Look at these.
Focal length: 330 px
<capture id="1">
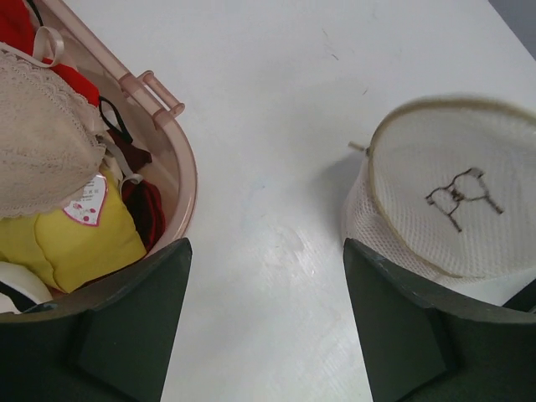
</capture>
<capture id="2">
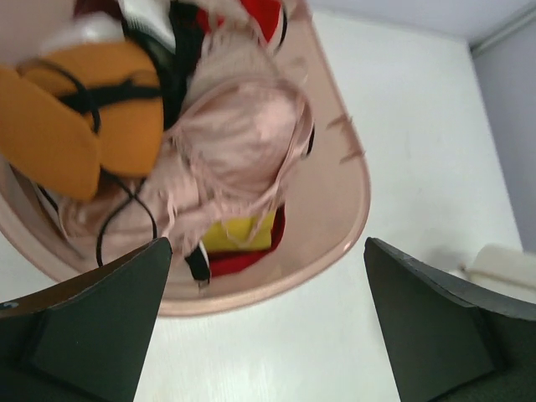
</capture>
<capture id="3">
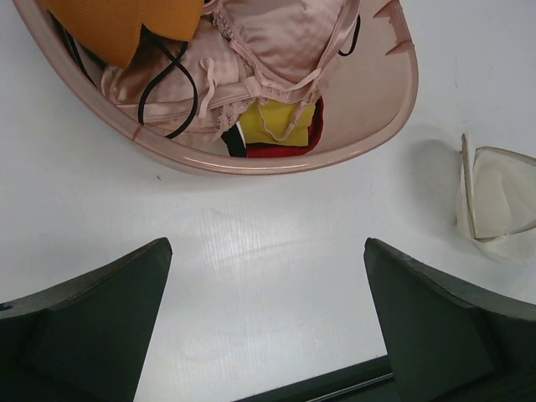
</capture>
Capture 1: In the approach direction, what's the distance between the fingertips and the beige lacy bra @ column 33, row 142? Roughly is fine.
Looks like 12 cm.
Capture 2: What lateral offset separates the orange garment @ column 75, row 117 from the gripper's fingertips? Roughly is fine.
Approximately 13 cm to the left.
